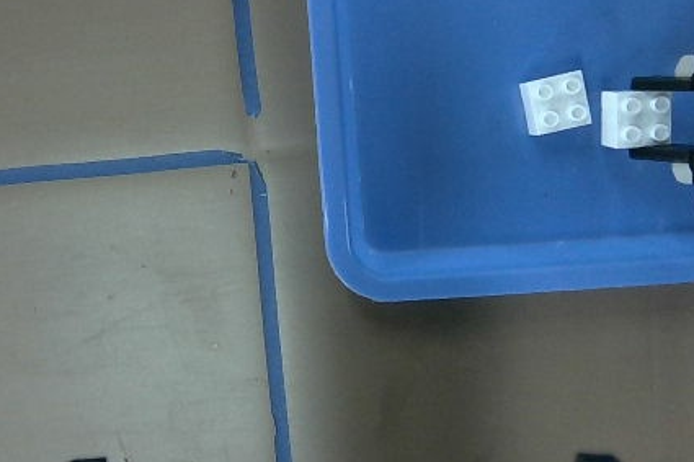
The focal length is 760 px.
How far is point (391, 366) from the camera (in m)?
0.482
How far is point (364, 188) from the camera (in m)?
0.471
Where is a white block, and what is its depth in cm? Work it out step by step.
Location: (556, 106)
Opposite edges: (525, 110), (587, 96)
Size in the image = √((587 - 525)² + (110 - 96)²) = 64 px
True size ≈ 3.6 cm
Depth = focal length · true size / size in the image = 760 · 3.6 / 64 = 42.8 cm
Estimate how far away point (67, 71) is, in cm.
47.3
